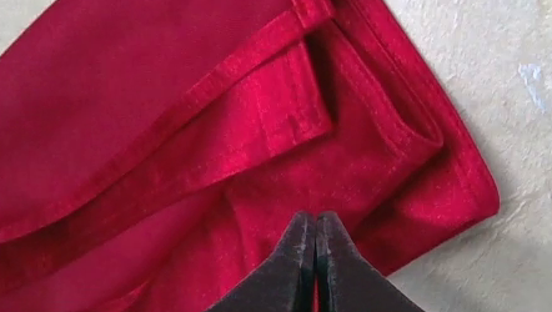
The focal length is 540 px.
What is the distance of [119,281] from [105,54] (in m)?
0.086

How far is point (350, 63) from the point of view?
16.5 cm

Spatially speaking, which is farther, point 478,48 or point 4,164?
point 4,164

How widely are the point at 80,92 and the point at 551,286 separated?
175 millimetres

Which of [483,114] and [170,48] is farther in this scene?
[170,48]

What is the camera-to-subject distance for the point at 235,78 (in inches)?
7.10

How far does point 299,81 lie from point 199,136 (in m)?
0.043

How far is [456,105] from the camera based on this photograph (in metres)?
0.159

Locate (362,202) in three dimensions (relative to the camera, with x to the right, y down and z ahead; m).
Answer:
(0.027, 0.014, 0.164)

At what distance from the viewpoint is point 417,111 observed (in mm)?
158

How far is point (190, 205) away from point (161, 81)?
0.146 feet

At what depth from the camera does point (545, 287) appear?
0.150 metres

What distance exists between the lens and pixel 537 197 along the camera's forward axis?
5.88 inches

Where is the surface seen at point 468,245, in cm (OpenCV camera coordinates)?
(5.8, 2.7, 15.9)

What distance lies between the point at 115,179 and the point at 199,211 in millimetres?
37

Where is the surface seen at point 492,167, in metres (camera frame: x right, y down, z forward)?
(0.064, 0.003, 0.155)

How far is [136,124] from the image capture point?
201 mm

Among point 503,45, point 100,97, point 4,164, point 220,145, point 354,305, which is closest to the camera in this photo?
point 354,305

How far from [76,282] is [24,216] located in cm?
3.6

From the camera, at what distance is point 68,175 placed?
0.220 m

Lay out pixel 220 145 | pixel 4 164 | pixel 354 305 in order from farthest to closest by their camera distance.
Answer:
1. pixel 4 164
2. pixel 220 145
3. pixel 354 305

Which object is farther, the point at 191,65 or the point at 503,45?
the point at 191,65

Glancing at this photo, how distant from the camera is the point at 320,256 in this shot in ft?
0.358
